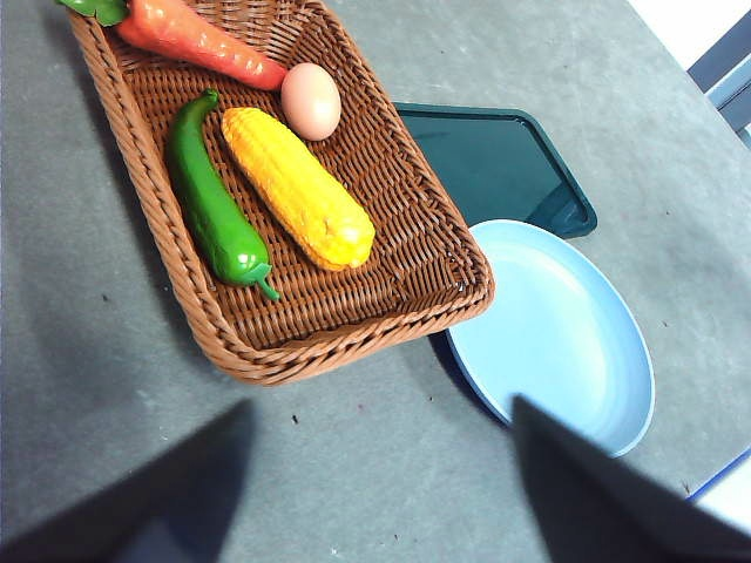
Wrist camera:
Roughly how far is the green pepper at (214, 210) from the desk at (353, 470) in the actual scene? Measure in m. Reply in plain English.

The distance of the green pepper at (214, 210) from the desk at (353, 470) is about 0.170 metres.

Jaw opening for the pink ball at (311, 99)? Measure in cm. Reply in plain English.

A grasp on the pink ball at (311, 99) requires a jaw opening of about 4.3 centimetres.

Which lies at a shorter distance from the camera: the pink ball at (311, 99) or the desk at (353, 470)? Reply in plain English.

Of the pink ball at (311, 99) and the desk at (353, 470), the one in front from the camera's view is the desk.

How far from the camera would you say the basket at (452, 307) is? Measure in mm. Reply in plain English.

The basket at (452, 307) has a depth from the camera of 321 millimetres.

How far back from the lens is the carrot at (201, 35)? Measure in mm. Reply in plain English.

The distance from the camera to the carrot at (201, 35) is 351 millimetres.

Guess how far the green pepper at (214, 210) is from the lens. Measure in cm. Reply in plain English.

In this image, the depth of the green pepper at (214, 210) is roughly 30.4 centimetres.

